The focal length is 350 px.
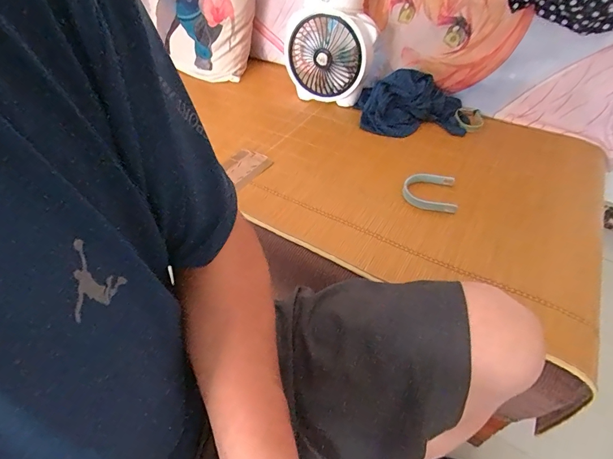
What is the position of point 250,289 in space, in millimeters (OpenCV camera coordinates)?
(-50, 55, 319)

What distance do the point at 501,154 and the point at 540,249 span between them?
9.82 inches

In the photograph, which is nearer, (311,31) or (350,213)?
(350,213)

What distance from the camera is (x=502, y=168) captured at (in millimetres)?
694

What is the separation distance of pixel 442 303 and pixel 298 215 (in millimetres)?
335

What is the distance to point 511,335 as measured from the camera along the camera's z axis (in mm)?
329

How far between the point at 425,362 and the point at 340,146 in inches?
22.64

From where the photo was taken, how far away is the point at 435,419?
1.131 ft

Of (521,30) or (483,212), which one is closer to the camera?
(483,212)

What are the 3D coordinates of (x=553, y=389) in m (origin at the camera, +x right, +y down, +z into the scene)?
(0.308, 0.200, 0.440)

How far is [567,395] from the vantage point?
439 millimetres

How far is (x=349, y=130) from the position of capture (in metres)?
0.865

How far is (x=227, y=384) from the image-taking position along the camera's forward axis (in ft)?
0.907

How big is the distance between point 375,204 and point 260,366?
0.444 meters

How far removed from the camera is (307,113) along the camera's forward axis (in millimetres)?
913

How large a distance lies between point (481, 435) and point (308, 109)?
2.726ft

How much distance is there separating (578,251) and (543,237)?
0.052 meters

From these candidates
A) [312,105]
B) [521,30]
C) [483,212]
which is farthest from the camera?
[312,105]

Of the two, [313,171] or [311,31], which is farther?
[311,31]

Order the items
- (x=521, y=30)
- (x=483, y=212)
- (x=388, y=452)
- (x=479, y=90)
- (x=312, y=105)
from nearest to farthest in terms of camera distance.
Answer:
1. (x=388, y=452)
2. (x=483, y=212)
3. (x=521, y=30)
4. (x=479, y=90)
5. (x=312, y=105)

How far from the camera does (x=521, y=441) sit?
0.709m

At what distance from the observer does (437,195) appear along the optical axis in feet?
2.203

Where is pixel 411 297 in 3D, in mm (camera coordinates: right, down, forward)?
(113, 73, 378)
